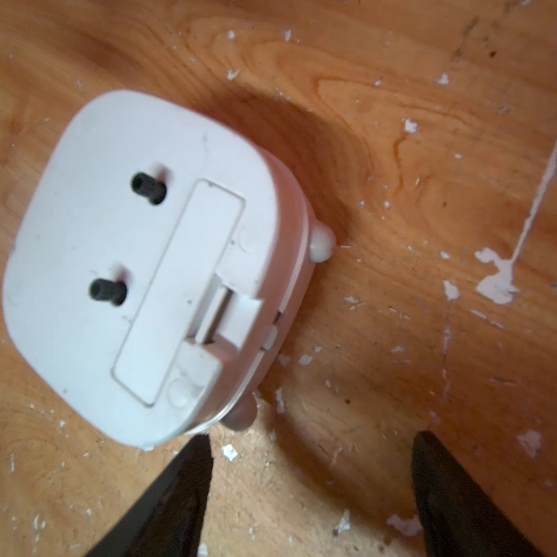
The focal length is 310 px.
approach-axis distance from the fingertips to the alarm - 1.7 cm.
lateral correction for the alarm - Left.
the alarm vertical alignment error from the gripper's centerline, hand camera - 5.0 cm up.
